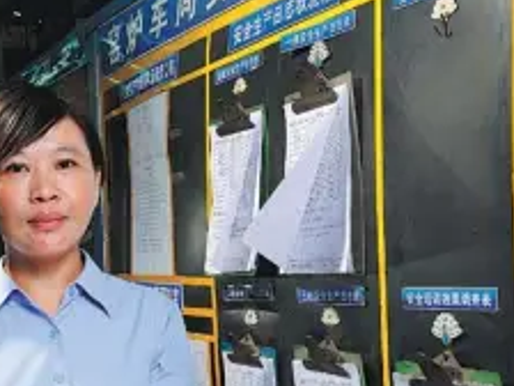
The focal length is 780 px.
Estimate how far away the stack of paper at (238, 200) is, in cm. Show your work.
Edge pixels: (253, 109), (248, 272)
True span ≈ 21.5 cm
Span in pixels = √((253 - 248)² + (272 - 109)²) = 163 px
Distance = focal length · true span / span in pixels = 780 · 21.5 / 163 = 102.9 cm
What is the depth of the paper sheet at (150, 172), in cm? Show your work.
Edge pixels: (148, 98), (153, 275)
True span ≈ 24.3 cm
Span in pixels = √((153 - 148)² + (275 - 98)²) = 177 px
Distance = focal length · true span / span in pixels = 780 · 24.3 / 177 = 107.1 cm
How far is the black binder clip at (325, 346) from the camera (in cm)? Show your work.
Edge pixels: (328, 306), (339, 376)
True span ≈ 9.0 cm
Span in pixels = √((339 - 328)² + (376 - 306)²) = 71 px
Distance = focal length · true span / span in pixels = 780 · 9.0 / 71 = 98.9 cm
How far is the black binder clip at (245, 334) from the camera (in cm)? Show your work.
Edge pixels: (247, 310), (253, 367)
True span ≈ 7.8 cm
Span in pixels = √((253 - 247)² + (367 - 310)²) = 57 px
Distance = focal length · true span / span in pixels = 780 · 7.8 / 57 = 106.7 cm
